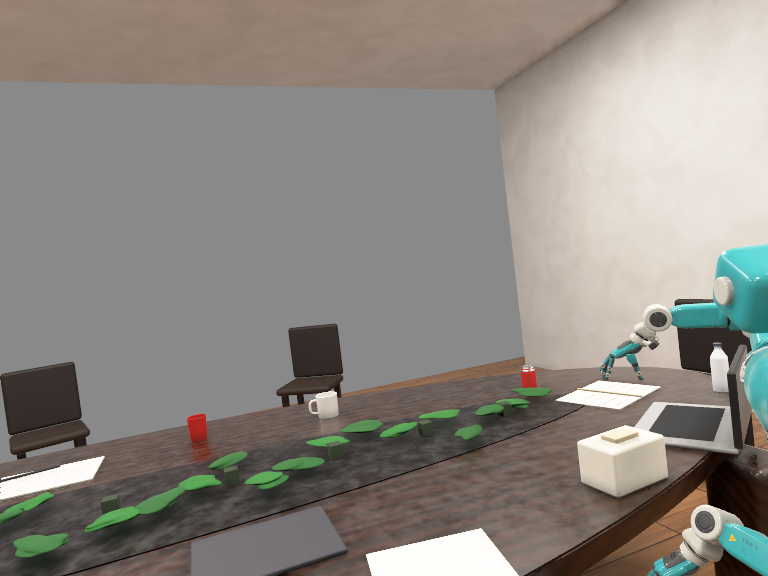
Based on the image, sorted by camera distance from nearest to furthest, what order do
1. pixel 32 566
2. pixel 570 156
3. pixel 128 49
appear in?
pixel 32 566, pixel 128 49, pixel 570 156

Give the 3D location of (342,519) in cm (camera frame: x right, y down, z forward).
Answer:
(-10.2, 56.8, 124.0)

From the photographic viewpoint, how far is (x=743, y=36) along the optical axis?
3475mm

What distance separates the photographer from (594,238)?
4.968 meters

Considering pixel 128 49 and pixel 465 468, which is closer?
pixel 465 468

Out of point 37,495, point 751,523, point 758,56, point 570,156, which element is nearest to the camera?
point 751,523

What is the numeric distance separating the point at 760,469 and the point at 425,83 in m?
5.162

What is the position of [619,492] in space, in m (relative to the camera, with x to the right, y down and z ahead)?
(0.547, 0.475, 1.174)

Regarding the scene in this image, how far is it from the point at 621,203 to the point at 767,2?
173.7cm

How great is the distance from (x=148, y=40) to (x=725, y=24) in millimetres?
4307

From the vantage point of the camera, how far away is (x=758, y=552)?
767 mm

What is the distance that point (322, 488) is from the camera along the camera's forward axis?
1428 mm

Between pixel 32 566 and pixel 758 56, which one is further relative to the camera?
pixel 758 56

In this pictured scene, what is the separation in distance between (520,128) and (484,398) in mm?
4459

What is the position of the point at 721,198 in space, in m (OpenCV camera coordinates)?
(2.507, -0.665, 3.754)

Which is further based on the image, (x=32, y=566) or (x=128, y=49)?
(x=128, y=49)

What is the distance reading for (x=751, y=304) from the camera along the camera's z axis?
77.2 centimetres

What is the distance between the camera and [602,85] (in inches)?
182.93

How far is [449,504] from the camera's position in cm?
125.0

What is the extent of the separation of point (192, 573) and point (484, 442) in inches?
36.72

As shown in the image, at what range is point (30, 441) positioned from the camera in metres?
3.388

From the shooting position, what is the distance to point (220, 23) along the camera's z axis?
12.747ft

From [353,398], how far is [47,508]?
1.276 meters
